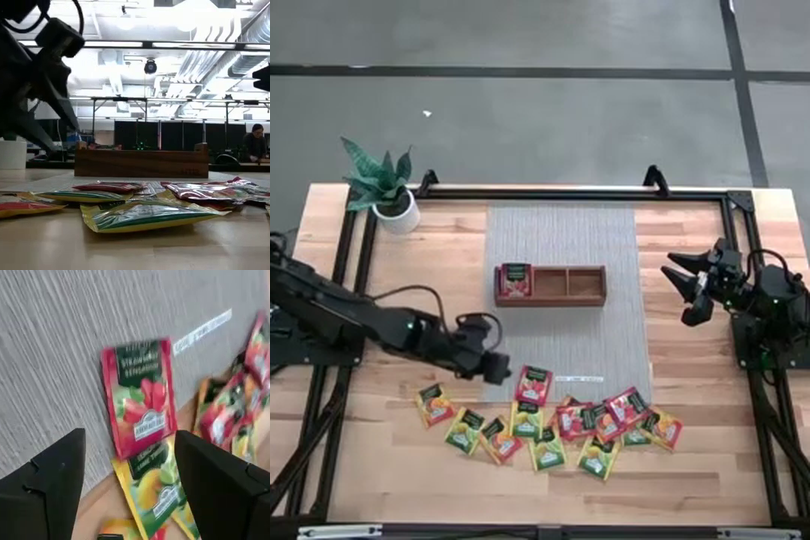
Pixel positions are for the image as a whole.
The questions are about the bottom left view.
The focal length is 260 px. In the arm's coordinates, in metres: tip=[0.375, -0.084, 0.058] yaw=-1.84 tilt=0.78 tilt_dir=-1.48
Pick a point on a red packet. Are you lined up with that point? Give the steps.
Red packet: at (141, 395)
Going straight down, the gripper lands at: (63, 423)
Offset right in the picture ≈ 0.061 m
Offset up in the picture ≈ 0.013 m
Picture right, in the arm's axes = (cos(yaw), sin(yaw)) = (cos(-1.84), sin(-1.84)) = (-0.266, -0.964)
Picture up, in the arm's axes = (-sin(yaw), cos(yaw)) = (0.964, -0.266)
Move = offset right × picture right + offset up × picture up = 0.061 × (-0.266, -0.964) + 0.013 × (0.964, -0.266) = (-0.004, -0.062) m
Target = tip + move = (0.375, -0.084) + (-0.004, -0.062) = (0.371, -0.146) m
Distance to move = √((-0.004)² + (-0.062)²) = 0.062 m
Lined up (within 0.02 m)? 0.062 ≥ 0.02, so no
